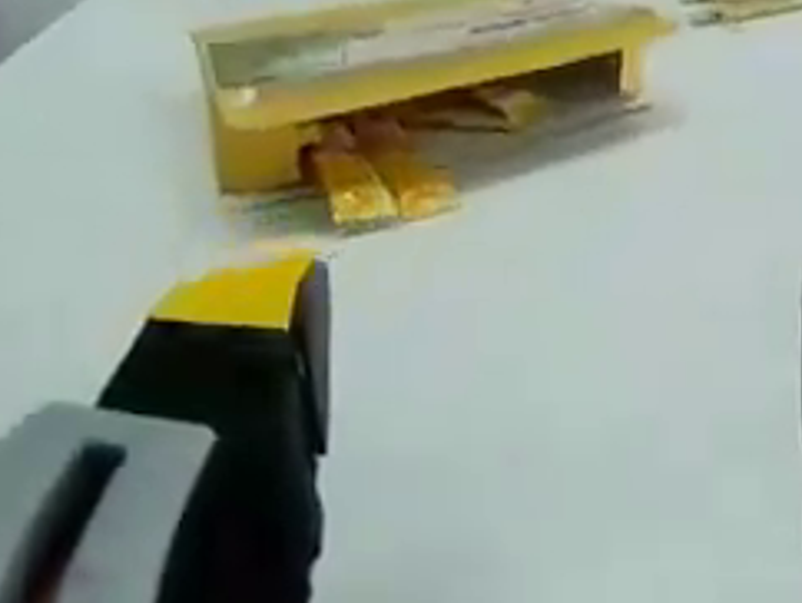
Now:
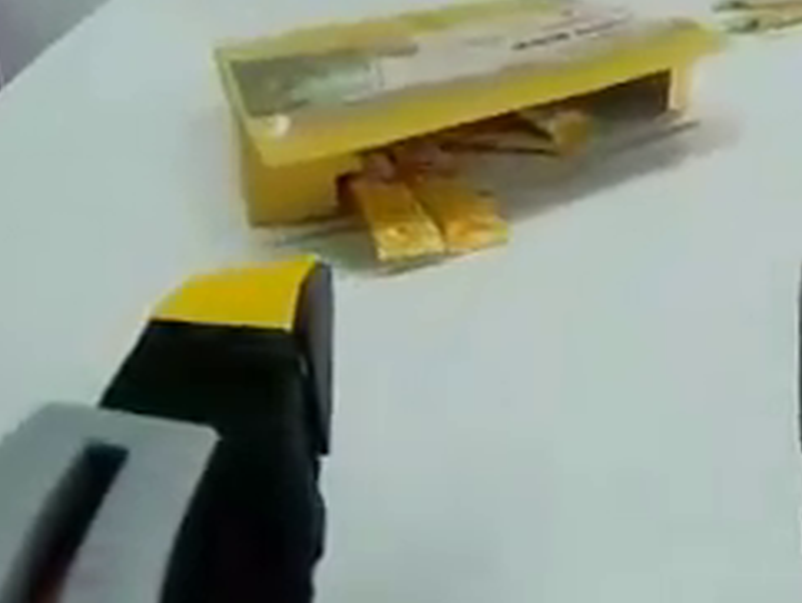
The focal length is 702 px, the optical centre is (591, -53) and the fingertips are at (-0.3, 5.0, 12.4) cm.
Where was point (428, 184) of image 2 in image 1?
[387, 158]
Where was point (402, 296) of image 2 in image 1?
[362, 264]
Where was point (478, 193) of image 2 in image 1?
[434, 167]
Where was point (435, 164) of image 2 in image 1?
[394, 138]
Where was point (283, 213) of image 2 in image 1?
[252, 183]
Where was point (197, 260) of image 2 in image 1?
[181, 246]
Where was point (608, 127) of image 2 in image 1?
[562, 109]
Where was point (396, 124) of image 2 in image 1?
[354, 96]
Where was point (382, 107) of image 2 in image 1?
[343, 81]
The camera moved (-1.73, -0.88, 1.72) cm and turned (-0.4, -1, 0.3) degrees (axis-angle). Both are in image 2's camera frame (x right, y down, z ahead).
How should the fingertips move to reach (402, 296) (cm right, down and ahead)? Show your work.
Match in image 1: (362, 264)
Lens distortion: too large to triangulate
Estimated depth ≈ 22.9 cm
Right of the camera ≈ -7.0 cm
Down from the camera ≈ 12.9 cm
From the fingertips = (right, down, depth) - fingertips = (-7.0, 12.9, 22.9) - (-0.3, 5.0, 12.4) = (-6.7, 7.9, 10.5) cm
Between the fingers? no
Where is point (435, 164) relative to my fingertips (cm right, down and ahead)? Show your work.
Match in image 1: (394, 138)
Lens distortion: small
Without the rotation = (394, 138) rotated by (0.4, 1, -0.3) degrees = (408, 133)
Disparity in y = 133 - 164 = -31 px
Pixels from centre = 133 - (-53) = 186 px
Depth = (focal length × move down - pixels from centre × move ahead) / disparity = (702 × (-0.88) - 186 × 1.72) / (-31) = (-617.76 - 319.92) / (-31) = -937.68 / (-31) = 30.2 cm
Right of the camera ≈ -7.1 cm
Down from the camera ≈ 9.9 cm
From the fingertips = (right, down, depth) - fingertips = (-7.1, 9.9, 30.2) - (-0.3, 5.0, 12.4) = (-6.8, 4.9, 17.8) cm
Between the fingers? no
